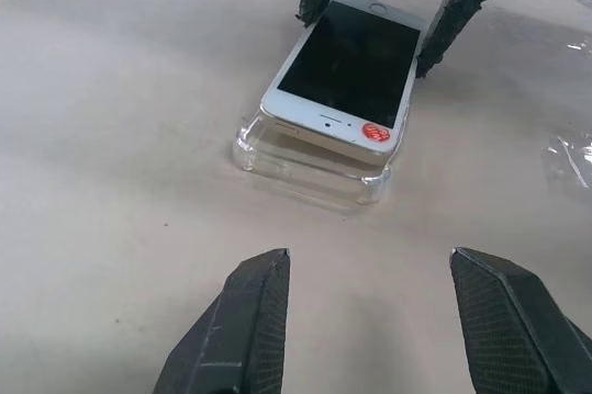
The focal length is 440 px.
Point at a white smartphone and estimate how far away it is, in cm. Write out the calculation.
Location: (337, 96)
Opposite edges: (291, 53), (408, 95)
Apparent size = sqrt((408 - 291)^2 + (95 - 53)^2) = 124 px
Real size: about 5.3 cm
Distance = focal length * real size / apparent size = 440 * 5.3 / 124 = 18.8 cm
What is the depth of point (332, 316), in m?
0.125
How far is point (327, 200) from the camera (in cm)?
16.0
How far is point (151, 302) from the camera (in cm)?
11.8
